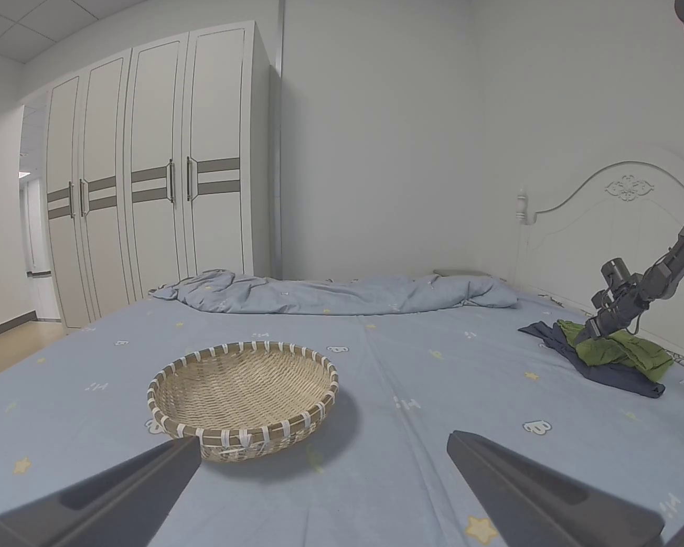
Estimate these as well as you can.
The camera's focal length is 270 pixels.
Q: Does the spot at (543, 365) or the spot at (93, 404) sit farther from the camera?
A: spot at (543, 365)
Q: Would you say the spot at (453, 133) is behind the spot at (345, 489), depth-wise, from the camera's view?
A: yes
Q: how far is the spot at (453, 133) from the spot at (342, 545) in real life
Answer in cm. Just the number.
A: 226.8
Q: please estimate depth for the spot at (342, 545)
Answer in cm. Just the number.
A: 18.4
Q: What's the camera's distance to the spot at (541, 154)? Answer in cm. Just the number.
A: 125.6
